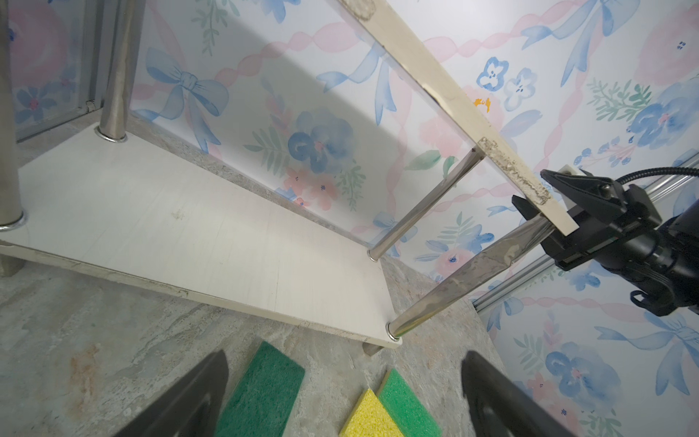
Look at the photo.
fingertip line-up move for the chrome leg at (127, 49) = 235 mm to the left, 129 mm up.
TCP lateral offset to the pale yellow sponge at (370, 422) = 39 mm to the right.
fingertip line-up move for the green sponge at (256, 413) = 93 mm to the left, 201 mm down.
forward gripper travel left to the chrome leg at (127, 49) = 265 mm.
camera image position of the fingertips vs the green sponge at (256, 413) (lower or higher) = Higher.
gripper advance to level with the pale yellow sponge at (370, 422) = 128 mm.
